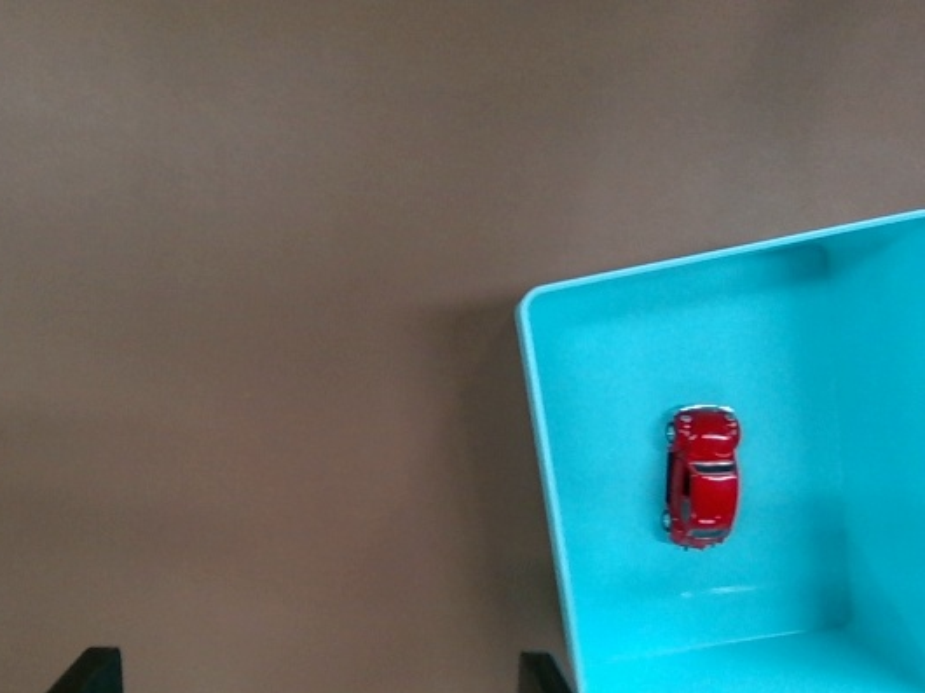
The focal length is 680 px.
> Let me know the depth of the toy at (702, 475). In mm, please.
473 mm
> So how long's the toy at (702, 475)? In mm, please.
105 mm
> Let me know the depth of the blue box. In mm, please.
529 mm
